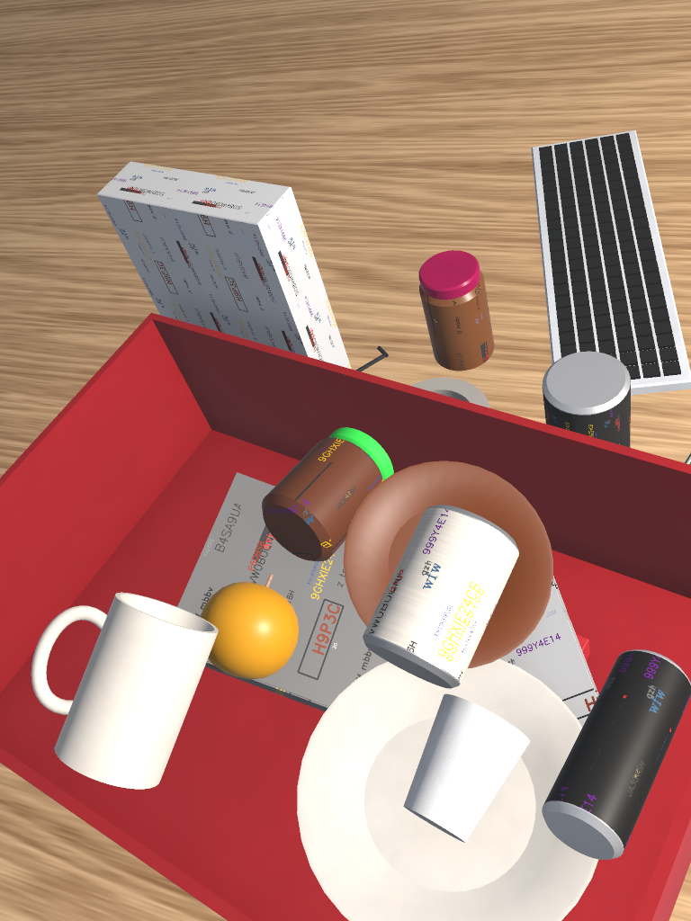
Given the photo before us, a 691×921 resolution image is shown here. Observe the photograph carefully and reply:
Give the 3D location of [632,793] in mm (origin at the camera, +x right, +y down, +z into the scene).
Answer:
(176, 205, 558)

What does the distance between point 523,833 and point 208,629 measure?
0.258 metres

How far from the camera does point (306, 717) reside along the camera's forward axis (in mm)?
766

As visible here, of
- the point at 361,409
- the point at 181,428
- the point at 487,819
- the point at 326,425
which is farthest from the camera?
the point at 181,428

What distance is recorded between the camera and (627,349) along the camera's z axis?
0.917 meters

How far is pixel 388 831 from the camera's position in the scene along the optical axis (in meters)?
0.627

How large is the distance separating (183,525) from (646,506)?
464 millimetres

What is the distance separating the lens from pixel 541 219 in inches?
42.50

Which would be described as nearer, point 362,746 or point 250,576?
point 362,746

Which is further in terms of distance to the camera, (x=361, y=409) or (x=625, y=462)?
(x=361, y=409)

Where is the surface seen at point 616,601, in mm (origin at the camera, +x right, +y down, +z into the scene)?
(228, 119, 765)

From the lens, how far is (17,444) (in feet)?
3.517

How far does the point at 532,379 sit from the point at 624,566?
0.829 ft

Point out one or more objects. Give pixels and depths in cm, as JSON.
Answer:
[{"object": "box", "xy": [225, 256], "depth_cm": 79.5}, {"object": "keyboard", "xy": [606, 261], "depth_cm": 100.4}]

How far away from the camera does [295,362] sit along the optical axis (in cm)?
79.8

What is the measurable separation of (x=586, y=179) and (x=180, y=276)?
53.5cm

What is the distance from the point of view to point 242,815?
72.7 cm

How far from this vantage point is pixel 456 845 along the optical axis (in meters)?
0.616
